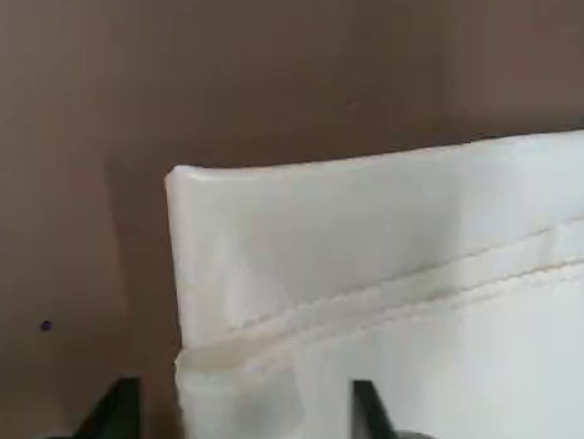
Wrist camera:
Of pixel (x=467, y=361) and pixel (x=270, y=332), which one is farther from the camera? pixel (x=467, y=361)
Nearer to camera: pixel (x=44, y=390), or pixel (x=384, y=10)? pixel (x=44, y=390)
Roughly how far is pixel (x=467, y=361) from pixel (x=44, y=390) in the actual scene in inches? 6.6
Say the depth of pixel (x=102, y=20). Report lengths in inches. 6.7
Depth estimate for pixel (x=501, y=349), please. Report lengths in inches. 8.4
